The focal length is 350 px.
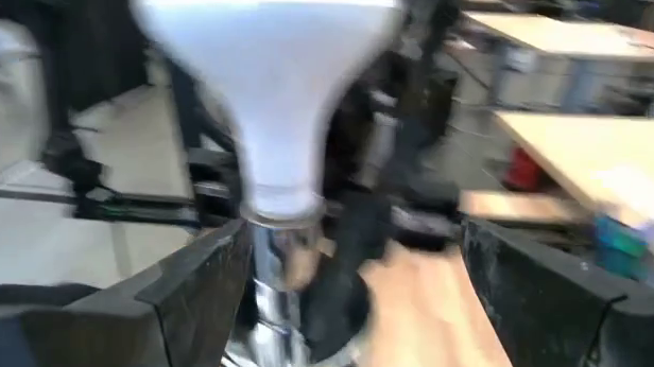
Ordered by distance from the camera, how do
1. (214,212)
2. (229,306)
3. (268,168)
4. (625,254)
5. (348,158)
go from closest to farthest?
(229,306)
(268,168)
(348,158)
(214,212)
(625,254)

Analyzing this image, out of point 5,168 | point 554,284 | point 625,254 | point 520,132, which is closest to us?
point 554,284

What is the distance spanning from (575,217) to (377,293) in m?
0.450

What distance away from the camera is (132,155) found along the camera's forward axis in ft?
7.186

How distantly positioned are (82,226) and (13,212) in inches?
16.42

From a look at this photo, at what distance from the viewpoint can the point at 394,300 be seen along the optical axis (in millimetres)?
528

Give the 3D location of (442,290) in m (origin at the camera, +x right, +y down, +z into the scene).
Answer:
(0.182, 0.169, 0.546)

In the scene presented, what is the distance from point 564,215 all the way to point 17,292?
3.607ft

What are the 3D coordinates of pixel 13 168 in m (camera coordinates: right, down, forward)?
(-1.923, -0.094, 2.085)

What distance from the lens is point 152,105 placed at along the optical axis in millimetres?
2931

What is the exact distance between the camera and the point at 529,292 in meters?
0.076

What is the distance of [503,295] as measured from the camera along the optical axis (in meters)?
0.085

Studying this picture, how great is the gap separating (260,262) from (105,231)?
1806 millimetres

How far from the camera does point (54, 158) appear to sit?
58.6 cm

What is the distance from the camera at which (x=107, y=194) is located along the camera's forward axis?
0.686 metres

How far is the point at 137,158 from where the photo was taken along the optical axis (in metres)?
2.165

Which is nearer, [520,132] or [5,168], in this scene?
[520,132]

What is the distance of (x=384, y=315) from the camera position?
504 mm

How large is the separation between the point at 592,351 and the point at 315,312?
0.148 metres

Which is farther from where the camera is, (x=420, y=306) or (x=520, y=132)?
(x=520, y=132)

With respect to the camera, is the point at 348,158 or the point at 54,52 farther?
the point at 54,52

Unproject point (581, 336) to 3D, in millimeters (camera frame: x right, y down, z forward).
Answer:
(47, 28, 63)
